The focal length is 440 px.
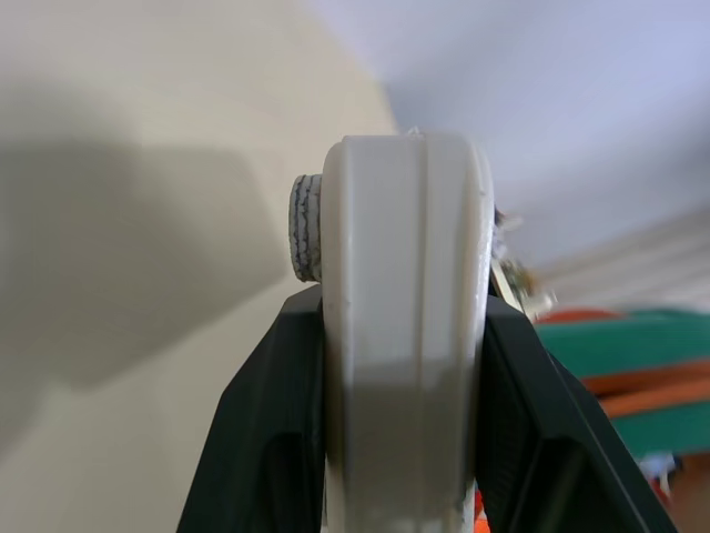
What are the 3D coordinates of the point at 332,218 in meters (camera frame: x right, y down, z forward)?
(-0.004, -0.008, 0.070)

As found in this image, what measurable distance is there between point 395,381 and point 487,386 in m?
0.015

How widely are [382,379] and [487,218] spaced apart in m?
0.030

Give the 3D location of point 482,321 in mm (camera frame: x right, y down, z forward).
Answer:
(20, 8, 70)

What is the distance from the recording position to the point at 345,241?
0.069m

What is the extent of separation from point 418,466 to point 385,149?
0.172ft

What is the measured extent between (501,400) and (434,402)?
0.43 inches

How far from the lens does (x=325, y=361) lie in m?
0.072

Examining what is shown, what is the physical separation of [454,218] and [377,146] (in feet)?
0.056

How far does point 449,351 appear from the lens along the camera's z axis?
6.9 cm

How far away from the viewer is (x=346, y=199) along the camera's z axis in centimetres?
6.9

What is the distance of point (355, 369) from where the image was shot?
2.73 inches

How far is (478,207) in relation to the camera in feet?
0.224

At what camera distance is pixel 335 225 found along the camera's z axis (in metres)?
0.070

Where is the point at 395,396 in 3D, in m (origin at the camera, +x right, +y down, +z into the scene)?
(0.006, 0.020, 0.070)

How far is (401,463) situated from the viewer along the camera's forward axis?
0.072 metres

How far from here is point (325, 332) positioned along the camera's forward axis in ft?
0.237
